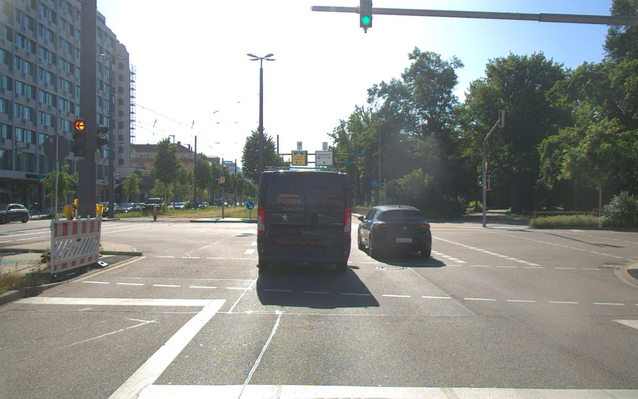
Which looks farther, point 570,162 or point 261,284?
point 570,162

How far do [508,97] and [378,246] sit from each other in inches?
2164

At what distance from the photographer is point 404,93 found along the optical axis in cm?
6446

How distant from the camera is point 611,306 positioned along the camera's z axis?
8.50m

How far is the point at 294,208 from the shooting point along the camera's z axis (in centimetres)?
1127

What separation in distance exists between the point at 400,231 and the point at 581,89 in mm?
34349

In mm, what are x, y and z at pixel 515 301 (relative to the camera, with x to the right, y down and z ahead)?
(3259, 1602, 8909)

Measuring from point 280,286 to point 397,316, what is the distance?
117 inches

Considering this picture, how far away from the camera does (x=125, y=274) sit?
1128 centimetres

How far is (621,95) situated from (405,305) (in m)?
36.4

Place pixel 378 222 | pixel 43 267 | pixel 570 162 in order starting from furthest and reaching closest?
pixel 570 162
pixel 378 222
pixel 43 267

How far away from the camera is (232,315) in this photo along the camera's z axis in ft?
25.1

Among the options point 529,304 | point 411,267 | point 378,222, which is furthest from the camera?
point 378,222

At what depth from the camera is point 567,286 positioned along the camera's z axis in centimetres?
1059

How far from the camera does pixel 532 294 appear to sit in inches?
379

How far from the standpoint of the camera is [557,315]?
785 cm

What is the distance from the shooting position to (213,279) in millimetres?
10687

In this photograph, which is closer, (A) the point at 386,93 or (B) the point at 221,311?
(B) the point at 221,311

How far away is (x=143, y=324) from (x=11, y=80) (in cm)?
7085

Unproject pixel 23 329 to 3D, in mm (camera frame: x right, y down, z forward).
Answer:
(-3537, 1482, 6523)

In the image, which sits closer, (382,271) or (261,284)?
(261,284)

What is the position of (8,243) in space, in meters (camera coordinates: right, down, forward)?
(-10.93, 1.48, 19.14)

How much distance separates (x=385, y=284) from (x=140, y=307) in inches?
182
